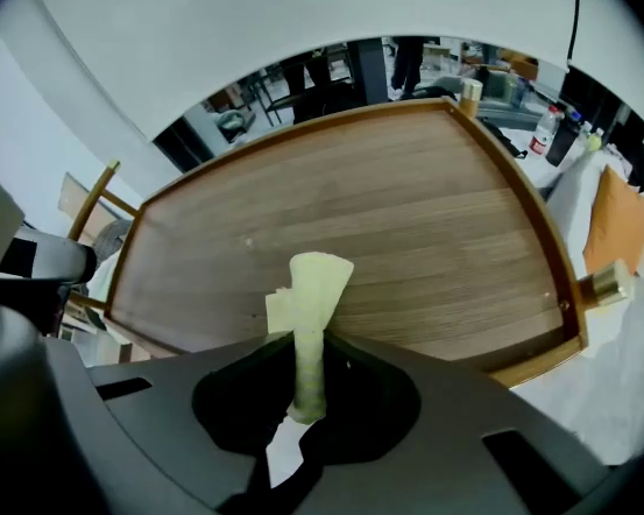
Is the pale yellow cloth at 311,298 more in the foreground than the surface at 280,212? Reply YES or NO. YES
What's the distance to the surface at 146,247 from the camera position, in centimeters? around 23.6 centimeters
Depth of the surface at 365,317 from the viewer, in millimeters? around 112 millimeters
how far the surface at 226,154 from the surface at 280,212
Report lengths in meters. around 0.171 meters
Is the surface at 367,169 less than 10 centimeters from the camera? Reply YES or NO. NO
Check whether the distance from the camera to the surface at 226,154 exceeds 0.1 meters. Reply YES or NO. YES
